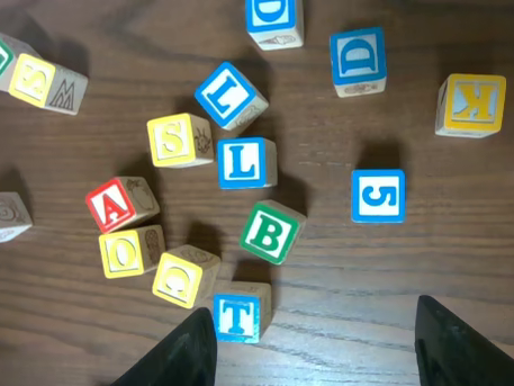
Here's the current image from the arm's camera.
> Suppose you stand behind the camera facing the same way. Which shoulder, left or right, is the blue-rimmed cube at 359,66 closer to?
right
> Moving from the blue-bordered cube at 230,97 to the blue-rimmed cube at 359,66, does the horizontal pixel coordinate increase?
yes
